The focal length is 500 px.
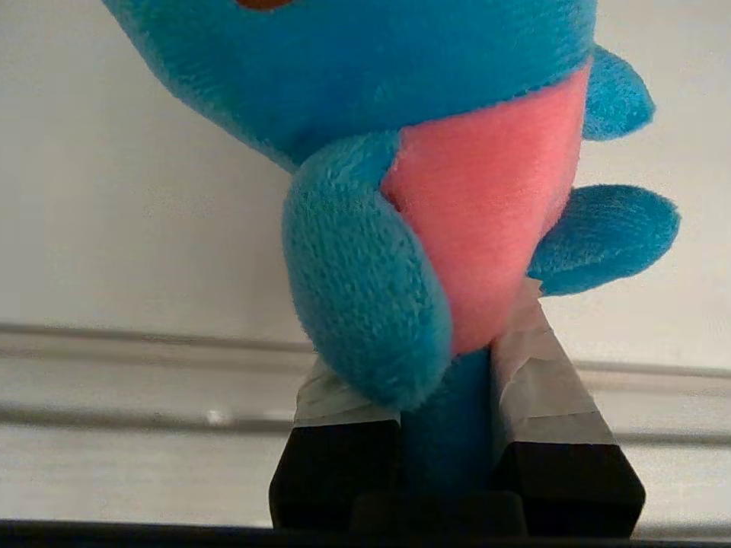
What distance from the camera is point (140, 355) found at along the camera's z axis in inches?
7.58

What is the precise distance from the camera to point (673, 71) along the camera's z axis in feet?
0.856

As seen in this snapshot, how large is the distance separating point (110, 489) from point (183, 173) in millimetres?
125

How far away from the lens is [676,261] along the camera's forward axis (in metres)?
0.238

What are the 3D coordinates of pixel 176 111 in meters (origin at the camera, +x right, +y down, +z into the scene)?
(-0.079, -0.068, 0.210)

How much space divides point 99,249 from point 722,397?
0.287m

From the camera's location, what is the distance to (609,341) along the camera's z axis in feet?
0.733

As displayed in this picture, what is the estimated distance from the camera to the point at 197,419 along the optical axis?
0.637 ft

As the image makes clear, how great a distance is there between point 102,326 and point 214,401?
5.0cm

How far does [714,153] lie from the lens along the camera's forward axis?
255mm

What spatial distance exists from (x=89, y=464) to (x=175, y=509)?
36mm

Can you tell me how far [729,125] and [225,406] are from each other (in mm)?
293

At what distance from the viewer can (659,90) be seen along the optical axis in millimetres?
256

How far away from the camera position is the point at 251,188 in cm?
20.9

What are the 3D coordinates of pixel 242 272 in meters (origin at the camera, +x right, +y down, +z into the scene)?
(-0.050, -0.001, 0.202)

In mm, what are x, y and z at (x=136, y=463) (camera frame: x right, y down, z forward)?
(-86, 72, 189)

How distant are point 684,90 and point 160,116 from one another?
0.264 m

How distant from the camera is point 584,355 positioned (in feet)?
0.723
